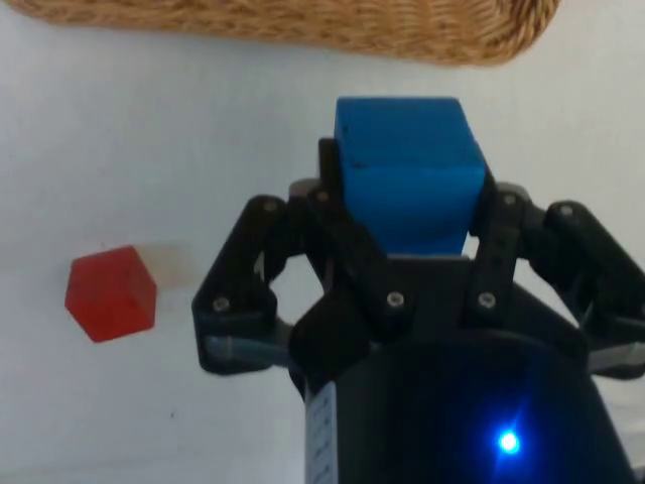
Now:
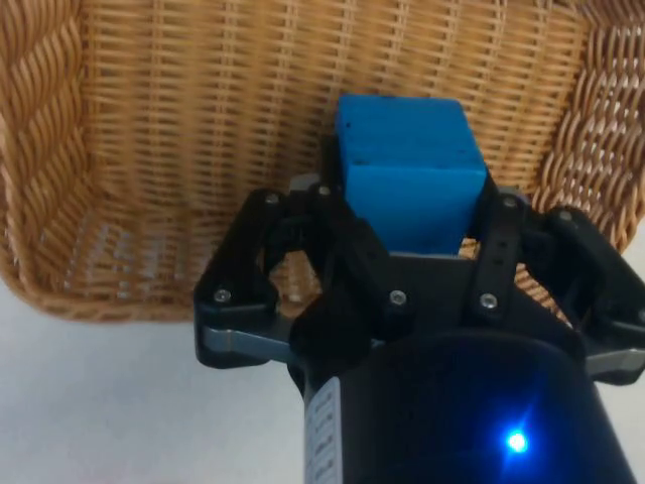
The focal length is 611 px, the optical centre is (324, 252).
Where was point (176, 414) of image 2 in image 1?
[167, 172]
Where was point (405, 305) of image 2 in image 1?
moved
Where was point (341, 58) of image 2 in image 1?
out of view
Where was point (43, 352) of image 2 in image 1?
[38, 96]
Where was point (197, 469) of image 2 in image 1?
[191, 232]
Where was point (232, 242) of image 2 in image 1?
moved
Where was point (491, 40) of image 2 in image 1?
out of view
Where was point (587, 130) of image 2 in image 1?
out of view
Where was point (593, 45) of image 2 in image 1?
out of view
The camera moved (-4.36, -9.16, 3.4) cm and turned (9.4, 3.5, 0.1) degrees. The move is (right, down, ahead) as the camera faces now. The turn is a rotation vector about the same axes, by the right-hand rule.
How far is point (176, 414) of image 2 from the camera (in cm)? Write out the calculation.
In image 1: (167, 172)
Lens distortion: small
Without the rotation = (167, 172) rotated by (-9.4, -3.5, -0.1) degrees = (128, 273)
Disparity in y = 273 − 414 = -141 px
Pixels from centre = 273 − 252 = 21 px
Depth = (focal length × move down − pixels from centre × move ahead) ÷ disparity = (611 × (-9.16) − 21 × 3.4) ÷ (-141) = (-5596.76 − 71.4) ÷ (-141) = -5668.16 ÷ (-141) = 40.2 cm
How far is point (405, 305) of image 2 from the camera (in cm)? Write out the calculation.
In image 1: it moved, so can't triangulate
Estimated depth ≈ 13.6 cm
